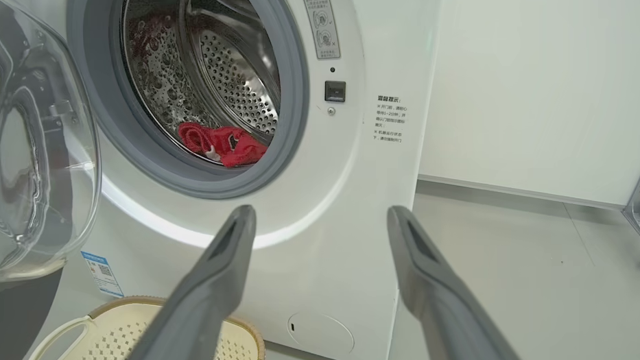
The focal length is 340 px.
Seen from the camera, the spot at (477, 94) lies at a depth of 32.2 in.
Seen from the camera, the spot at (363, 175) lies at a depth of 13.6 in.
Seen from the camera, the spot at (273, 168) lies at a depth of 15.3 in.
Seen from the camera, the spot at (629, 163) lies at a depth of 31.2 in.
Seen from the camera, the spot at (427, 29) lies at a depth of 10.6 in.
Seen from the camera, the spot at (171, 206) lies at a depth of 18.7 in.
